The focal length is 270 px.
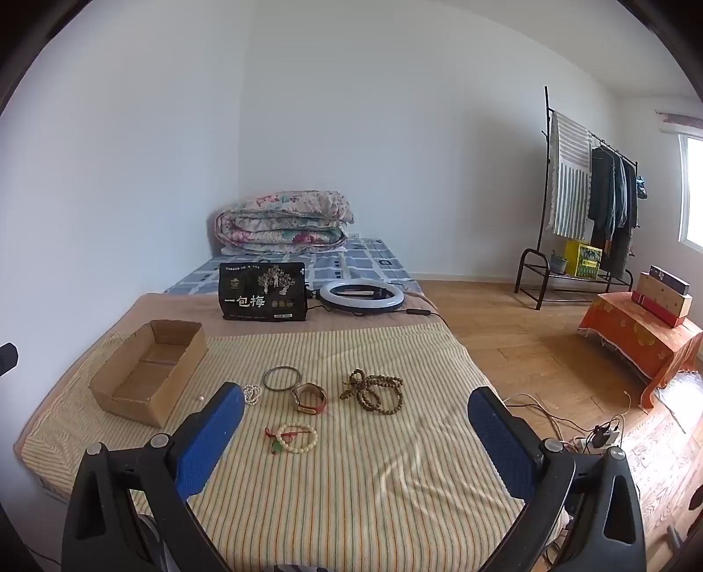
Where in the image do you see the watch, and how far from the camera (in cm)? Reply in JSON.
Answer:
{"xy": [309, 398], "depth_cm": 43.6}

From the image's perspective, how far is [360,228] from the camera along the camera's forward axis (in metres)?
1.844

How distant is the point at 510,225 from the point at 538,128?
950 mm

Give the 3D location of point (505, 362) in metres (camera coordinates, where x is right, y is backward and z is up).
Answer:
(0.696, -1.075, -0.259)

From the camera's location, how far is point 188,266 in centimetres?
109.8

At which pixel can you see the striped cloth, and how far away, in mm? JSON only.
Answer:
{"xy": [352, 484], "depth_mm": 289}

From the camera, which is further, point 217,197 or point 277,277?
point 217,197

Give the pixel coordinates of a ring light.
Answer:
[360, 298]

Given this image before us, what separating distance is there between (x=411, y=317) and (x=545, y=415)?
672mm

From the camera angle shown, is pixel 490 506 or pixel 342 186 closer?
pixel 490 506

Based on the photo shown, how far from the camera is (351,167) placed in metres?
1.660

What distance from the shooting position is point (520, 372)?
39.50 inches

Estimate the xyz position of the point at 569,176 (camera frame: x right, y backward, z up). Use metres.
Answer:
(1.575, -1.322, 0.942)

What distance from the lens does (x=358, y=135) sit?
156.9 centimetres

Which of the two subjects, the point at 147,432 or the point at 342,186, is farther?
the point at 342,186

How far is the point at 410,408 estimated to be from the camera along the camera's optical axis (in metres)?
0.421

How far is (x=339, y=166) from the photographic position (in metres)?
1.656

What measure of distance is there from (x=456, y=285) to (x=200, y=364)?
1.858 metres

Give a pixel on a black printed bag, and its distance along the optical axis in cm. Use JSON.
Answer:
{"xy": [262, 293], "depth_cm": 66.7}

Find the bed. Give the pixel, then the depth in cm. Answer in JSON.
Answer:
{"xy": [185, 308], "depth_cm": 71.8}

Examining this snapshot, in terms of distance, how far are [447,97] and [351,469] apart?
7.127 ft

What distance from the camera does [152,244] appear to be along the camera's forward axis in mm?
799

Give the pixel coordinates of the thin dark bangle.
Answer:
(282, 379)
